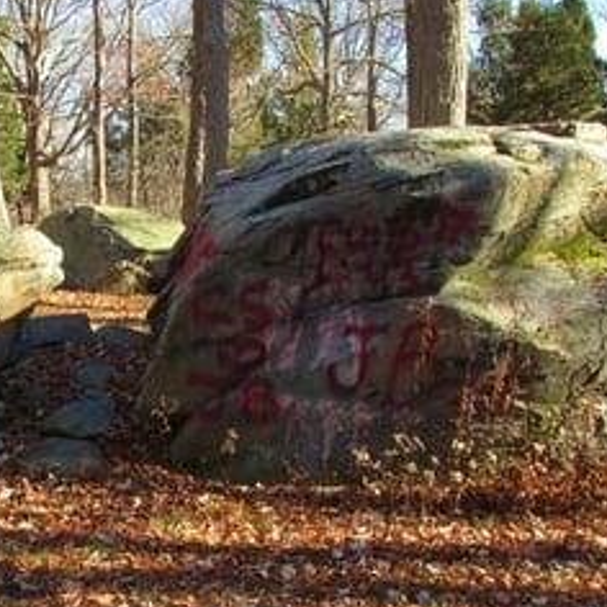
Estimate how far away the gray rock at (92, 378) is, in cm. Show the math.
Endpoints: (73, 378), (115, 378)
Real span: about 30.3 cm
Span in the image = 115 - 73 = 42 px
Focal length: about 1100 px
Depth = focal length * real span / span in the image = 1100 * 30.3 / 42 = 793.6 cm
